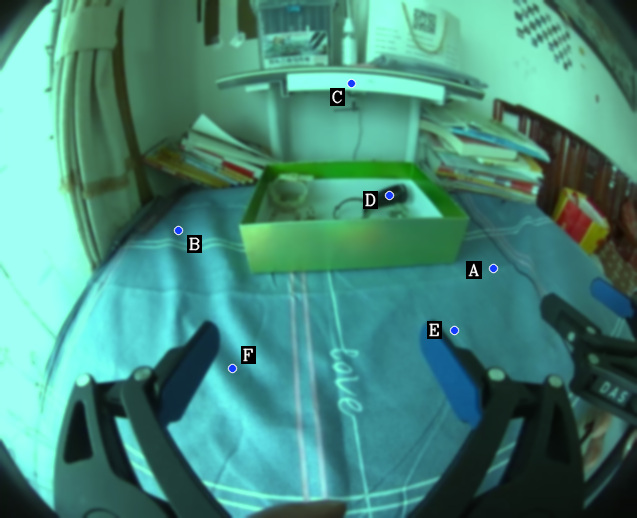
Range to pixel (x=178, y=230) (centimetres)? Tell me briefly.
In this image, the depth of pixel (x=178, y=230) is roughly 38.3cm.
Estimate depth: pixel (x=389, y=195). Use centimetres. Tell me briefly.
In this image, the depth of pixel (x=389, y=195) is roughly 41.8cm.
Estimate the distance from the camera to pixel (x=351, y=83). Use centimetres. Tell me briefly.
The scene depth at pixel (x=351, y=83) is 28.4cm.
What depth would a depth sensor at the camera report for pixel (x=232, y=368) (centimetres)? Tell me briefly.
Along the camera's viewing axis, pixel (x=232, y=368) is 20.0cm out.
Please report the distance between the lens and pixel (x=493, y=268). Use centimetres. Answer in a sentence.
The distance from the camera to pixel (x=493, y=268) comes out to 29.0cm.
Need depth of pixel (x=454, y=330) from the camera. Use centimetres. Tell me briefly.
From the lens, pixel (x=454, y=330) is about 22.3cm away.
